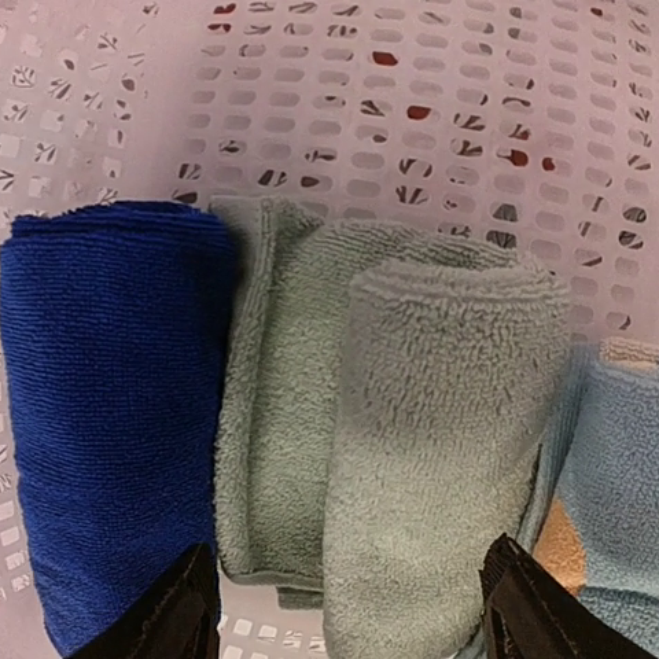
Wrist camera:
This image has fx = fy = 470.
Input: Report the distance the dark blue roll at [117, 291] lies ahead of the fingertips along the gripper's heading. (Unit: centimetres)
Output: ~3.2 centimetres.
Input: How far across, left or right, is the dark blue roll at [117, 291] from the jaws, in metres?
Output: 0.054 metres left.
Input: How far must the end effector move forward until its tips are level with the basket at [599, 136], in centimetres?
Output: ~9.4 centimetres.
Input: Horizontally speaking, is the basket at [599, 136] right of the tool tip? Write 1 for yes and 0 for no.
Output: 1
